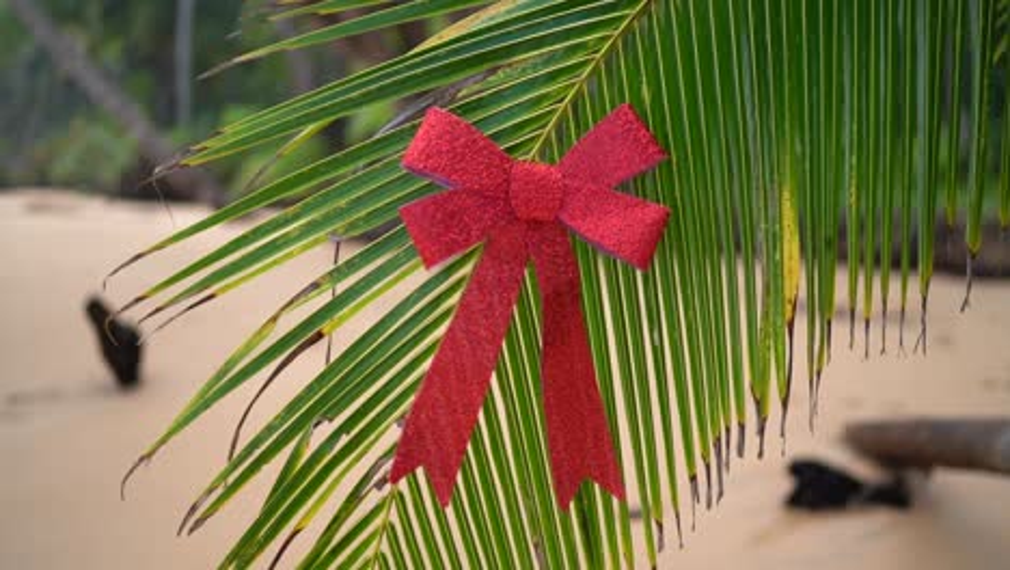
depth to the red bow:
91.4 cm
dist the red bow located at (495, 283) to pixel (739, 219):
18.1 cm
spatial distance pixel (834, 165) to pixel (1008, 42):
17.2 cm
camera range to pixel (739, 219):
99.8 cm
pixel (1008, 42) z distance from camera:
105.0 cm
